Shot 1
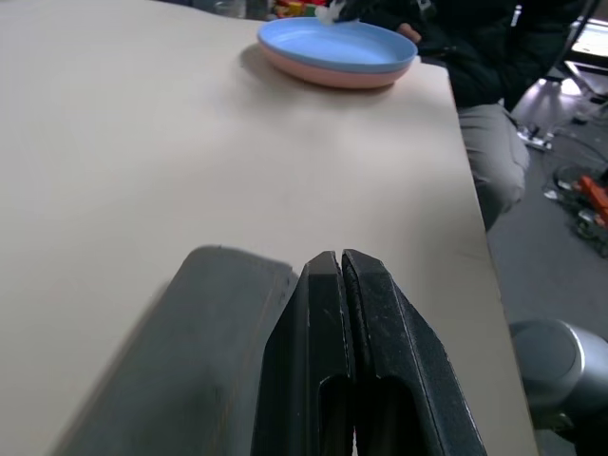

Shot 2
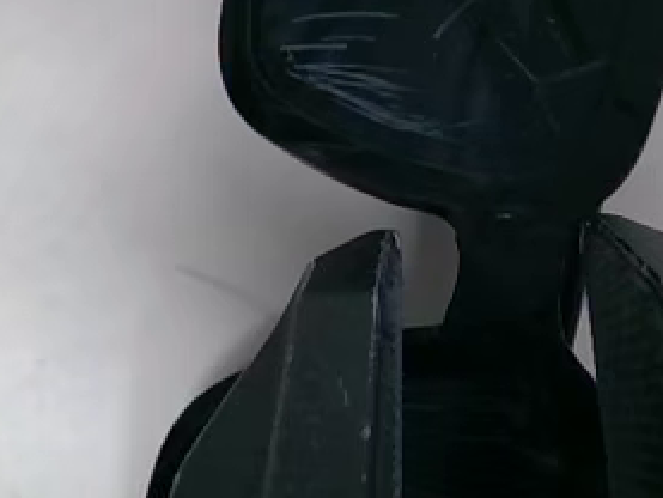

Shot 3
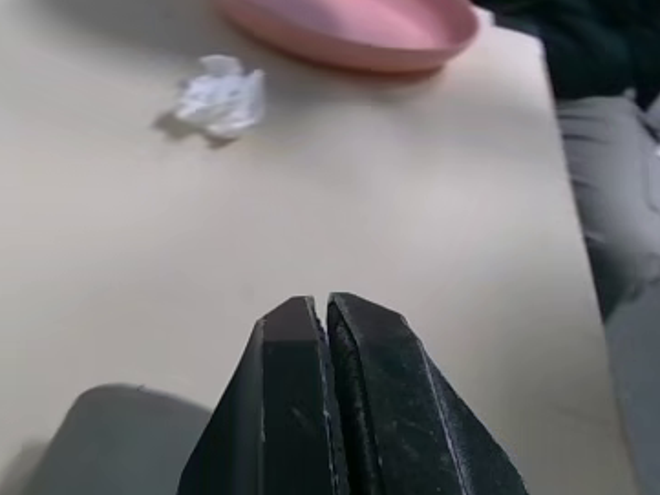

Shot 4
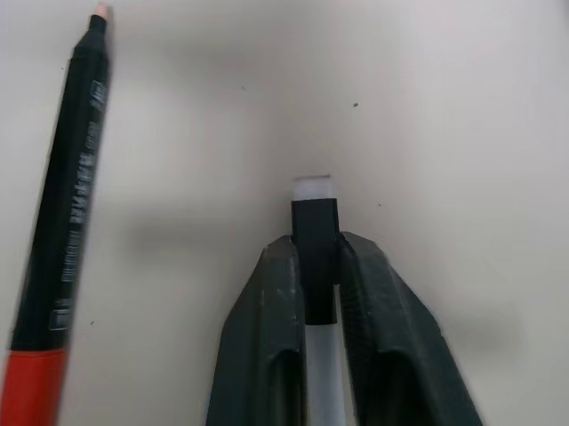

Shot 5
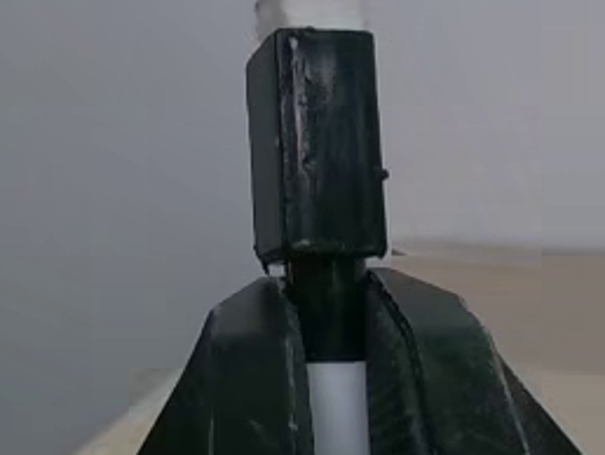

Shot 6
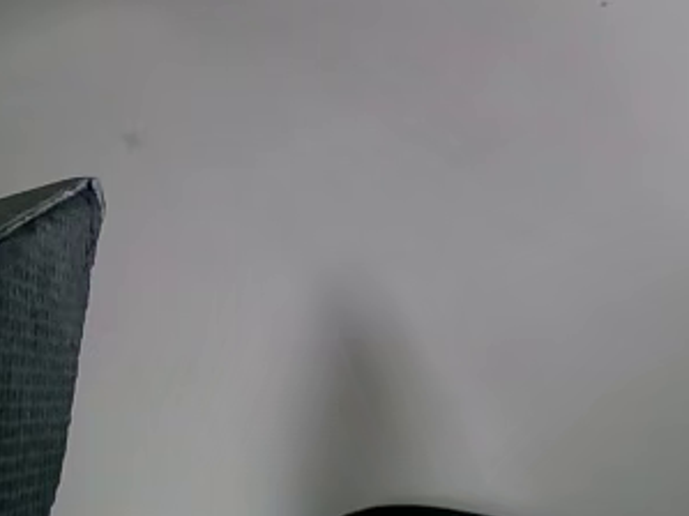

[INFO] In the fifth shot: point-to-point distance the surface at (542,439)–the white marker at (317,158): 3.8cm.
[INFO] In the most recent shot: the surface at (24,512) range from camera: 7.8cm.
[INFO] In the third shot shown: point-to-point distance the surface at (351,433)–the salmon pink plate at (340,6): 48.0cm.
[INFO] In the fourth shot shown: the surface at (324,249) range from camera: 9.1cm.
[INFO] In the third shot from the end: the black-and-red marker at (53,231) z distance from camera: 9.9cm.
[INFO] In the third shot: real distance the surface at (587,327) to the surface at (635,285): 67.5cm.
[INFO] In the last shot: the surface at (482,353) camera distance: 17.3cm.
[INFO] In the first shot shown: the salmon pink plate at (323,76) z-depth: 38.7cm.
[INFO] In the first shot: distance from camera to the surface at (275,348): 6.4cm.
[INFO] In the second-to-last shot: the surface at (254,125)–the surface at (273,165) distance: 0.9cm.
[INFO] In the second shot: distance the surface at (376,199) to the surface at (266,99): 1.7cm.
